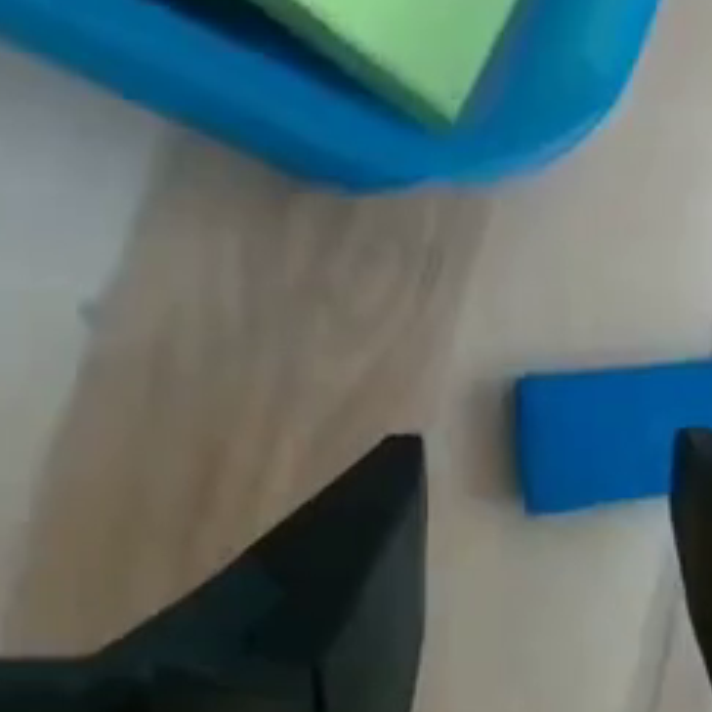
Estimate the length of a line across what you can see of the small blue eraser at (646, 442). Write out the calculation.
Physical size: about 1.9 cm
Endpoints: (640, 368), (652, 497)
Size in the image = sqrt((652 - 640)^2 + (497 - 368)^2) = 130 px
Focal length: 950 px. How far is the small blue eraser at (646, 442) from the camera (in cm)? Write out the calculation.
Depth = focal length * physical size / size in the image = 950 * 1.9 / 130 = 13.9 cm
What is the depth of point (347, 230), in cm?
12.8
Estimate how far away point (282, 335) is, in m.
0.124
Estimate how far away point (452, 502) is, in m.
0.132
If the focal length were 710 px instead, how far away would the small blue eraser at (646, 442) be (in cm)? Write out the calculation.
Depth = focal length * physical size / size in the image = 710 * 1.9 / 130 = 10.4 cm
